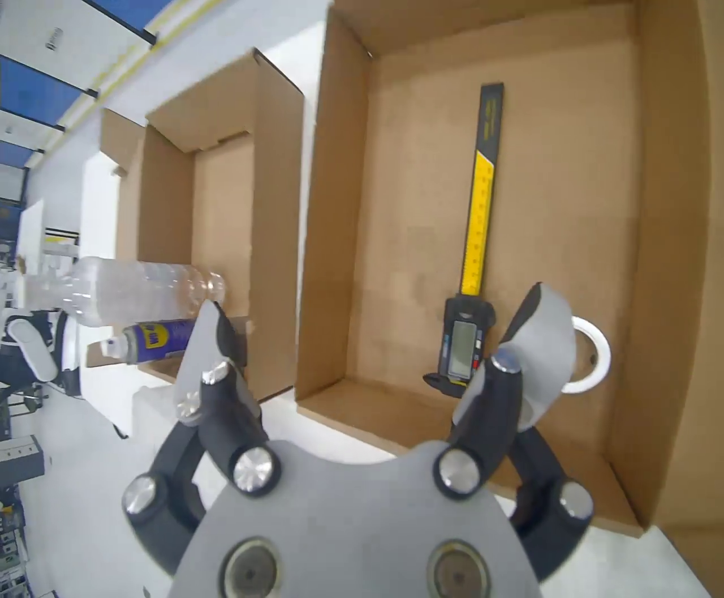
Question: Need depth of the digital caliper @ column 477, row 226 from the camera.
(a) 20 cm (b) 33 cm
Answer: (a) 20 cm

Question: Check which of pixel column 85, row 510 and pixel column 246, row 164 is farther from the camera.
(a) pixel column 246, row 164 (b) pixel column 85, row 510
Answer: (b) pixel column 85, row 510

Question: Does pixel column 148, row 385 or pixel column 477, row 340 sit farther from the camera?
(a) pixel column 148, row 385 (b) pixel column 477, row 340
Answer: (a) pixel column 148, row 385

